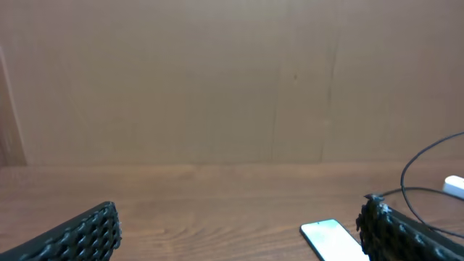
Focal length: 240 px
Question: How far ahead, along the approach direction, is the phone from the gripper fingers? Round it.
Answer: 18 cm.

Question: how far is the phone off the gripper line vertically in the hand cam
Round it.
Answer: 25 cm down.

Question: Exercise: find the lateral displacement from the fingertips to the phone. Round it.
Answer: 16 cm to the right.

